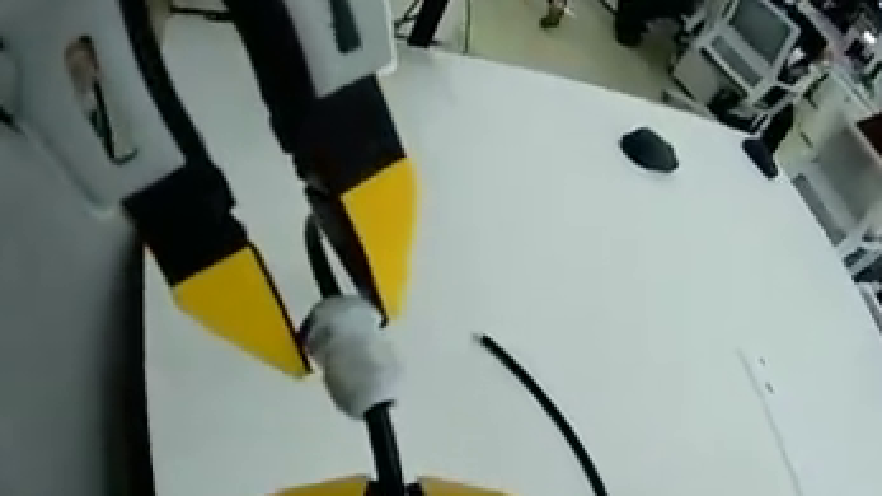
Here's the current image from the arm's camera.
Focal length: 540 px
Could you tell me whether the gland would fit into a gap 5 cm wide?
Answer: yes
